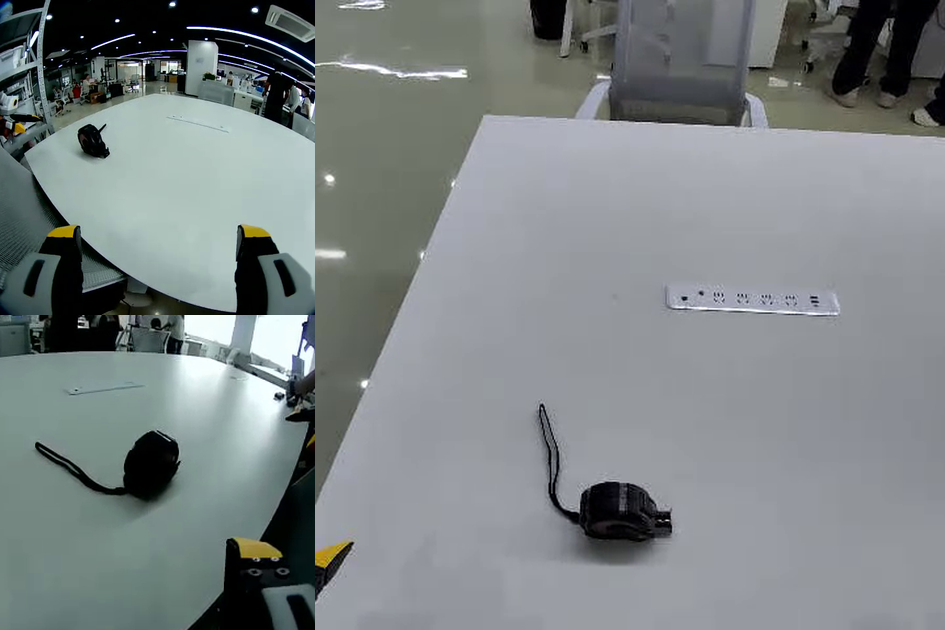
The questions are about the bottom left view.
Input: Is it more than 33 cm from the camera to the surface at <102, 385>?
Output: yes
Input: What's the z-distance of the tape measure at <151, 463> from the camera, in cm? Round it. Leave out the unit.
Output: 33
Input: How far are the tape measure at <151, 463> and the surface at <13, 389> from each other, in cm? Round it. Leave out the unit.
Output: 50
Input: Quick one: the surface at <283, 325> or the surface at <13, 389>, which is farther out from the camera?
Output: surface at <283, 325>
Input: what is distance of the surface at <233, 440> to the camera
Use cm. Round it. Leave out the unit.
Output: 58
